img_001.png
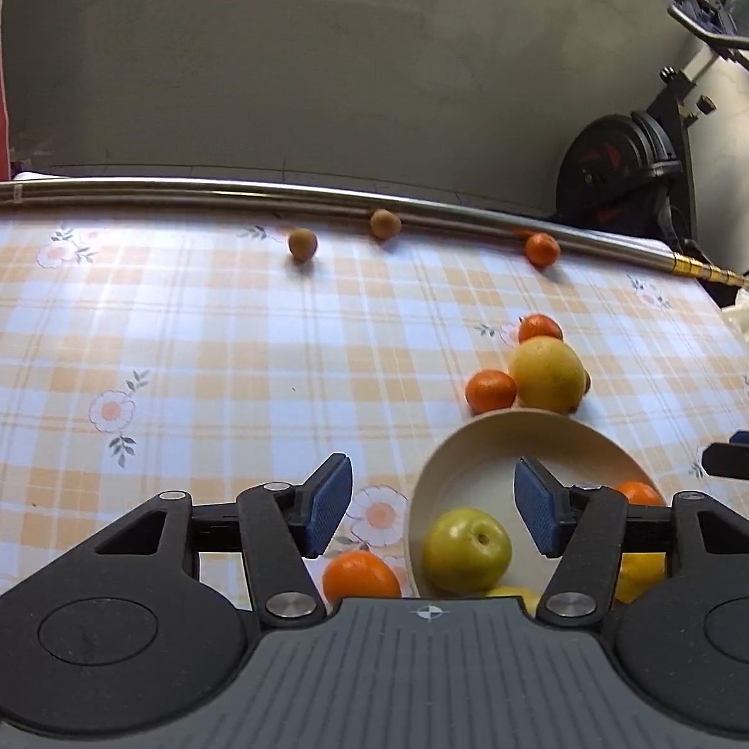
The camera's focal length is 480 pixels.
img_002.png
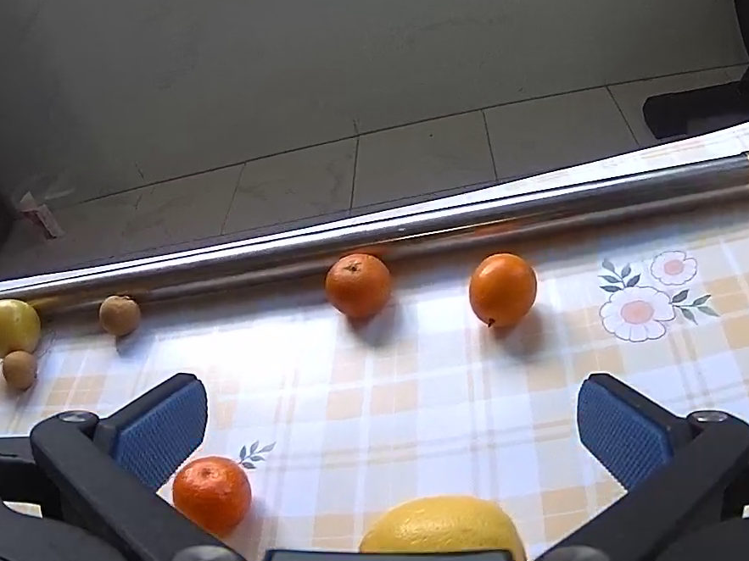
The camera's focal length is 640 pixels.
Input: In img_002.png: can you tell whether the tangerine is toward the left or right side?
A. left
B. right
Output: B
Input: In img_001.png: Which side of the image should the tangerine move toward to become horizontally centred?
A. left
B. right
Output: A
